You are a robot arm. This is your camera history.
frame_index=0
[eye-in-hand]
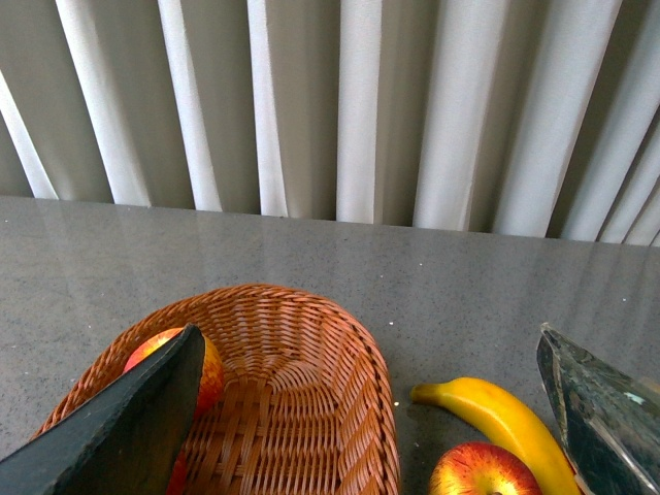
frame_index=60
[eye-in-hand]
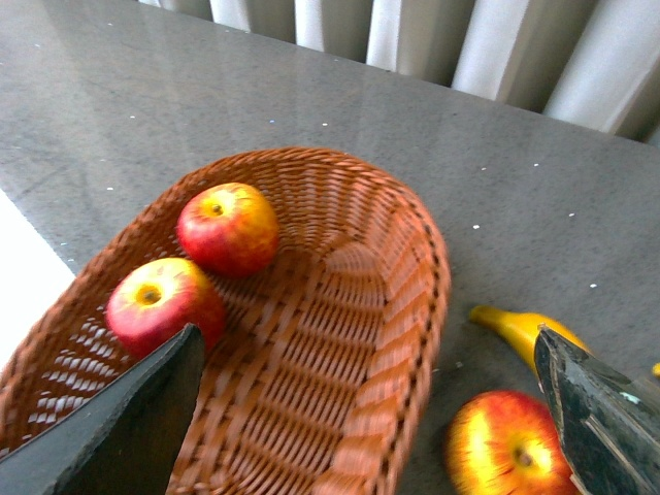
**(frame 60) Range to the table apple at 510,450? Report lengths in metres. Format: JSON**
{"value_m": 0.220}

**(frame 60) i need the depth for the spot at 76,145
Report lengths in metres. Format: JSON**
{"value_m": 0.472}

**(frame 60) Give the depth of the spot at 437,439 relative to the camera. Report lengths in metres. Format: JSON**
{"value_m": 0.280}

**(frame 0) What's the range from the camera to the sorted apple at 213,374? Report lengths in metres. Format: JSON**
{"value_m": 0.320}

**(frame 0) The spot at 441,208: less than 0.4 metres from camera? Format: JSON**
{"value": false}

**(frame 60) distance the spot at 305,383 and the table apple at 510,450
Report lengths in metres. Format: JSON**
{"value_m": 0.131}

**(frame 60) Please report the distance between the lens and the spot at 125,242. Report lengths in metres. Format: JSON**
{"value_m": 0.299}

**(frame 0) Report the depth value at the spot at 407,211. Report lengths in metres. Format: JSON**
{"value_m": 0.702}

